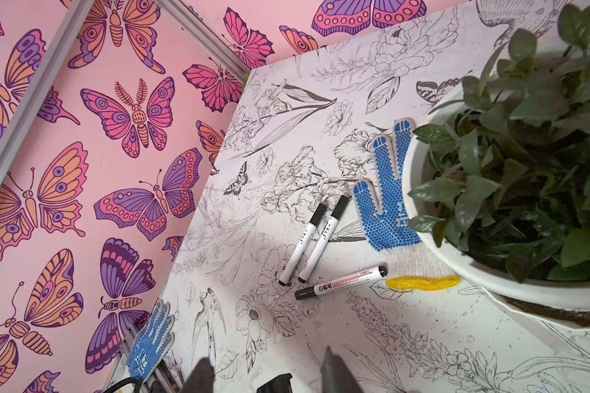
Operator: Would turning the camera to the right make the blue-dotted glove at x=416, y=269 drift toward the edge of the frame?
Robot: No
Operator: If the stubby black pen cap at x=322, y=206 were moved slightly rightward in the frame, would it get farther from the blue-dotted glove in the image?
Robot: No
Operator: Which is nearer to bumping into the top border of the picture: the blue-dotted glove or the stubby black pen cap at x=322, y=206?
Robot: The stubby black pen cap
